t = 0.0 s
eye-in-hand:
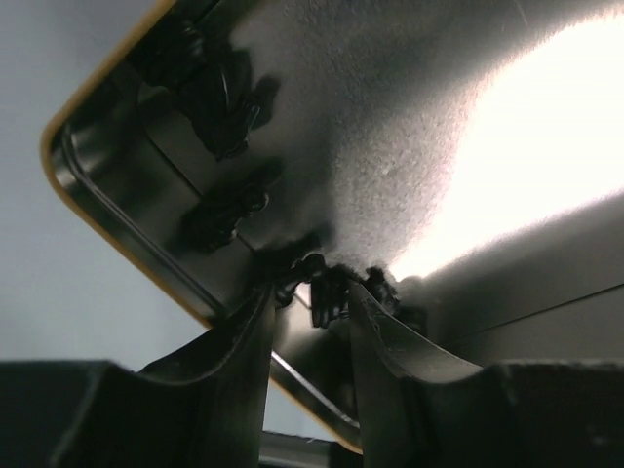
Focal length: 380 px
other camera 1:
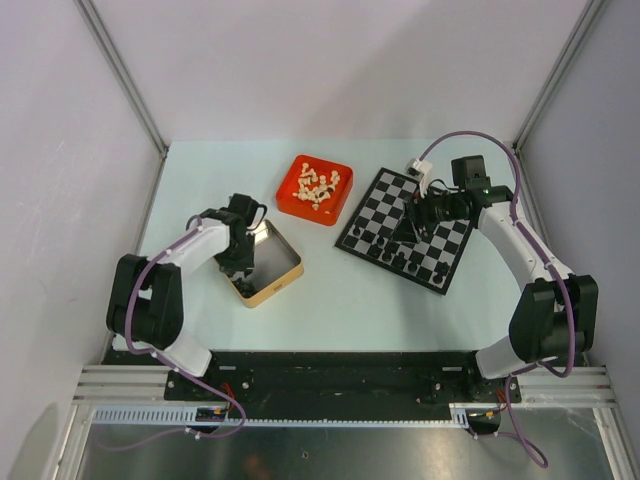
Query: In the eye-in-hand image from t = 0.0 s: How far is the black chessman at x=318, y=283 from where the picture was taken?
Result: 172 millimeters
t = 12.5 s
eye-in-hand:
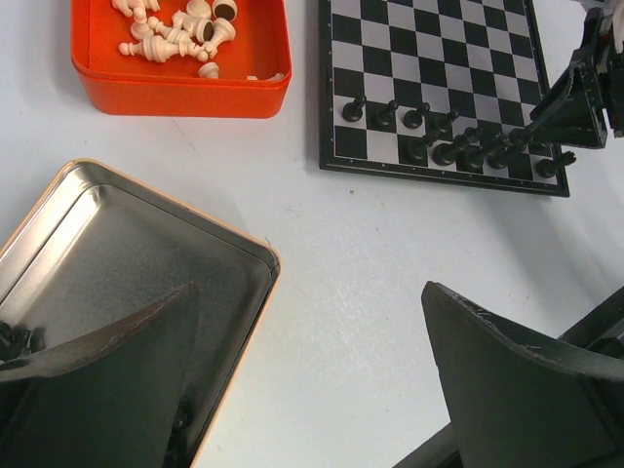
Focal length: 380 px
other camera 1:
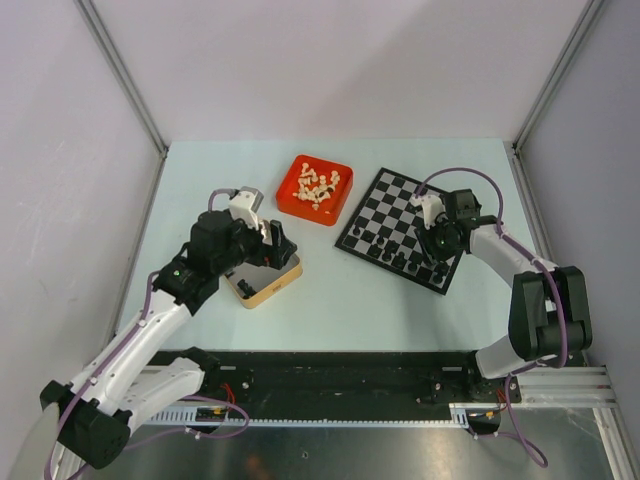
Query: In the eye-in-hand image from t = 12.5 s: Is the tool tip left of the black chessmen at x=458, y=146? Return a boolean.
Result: True
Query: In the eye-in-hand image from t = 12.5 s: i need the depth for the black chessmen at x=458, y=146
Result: 385 millimeters
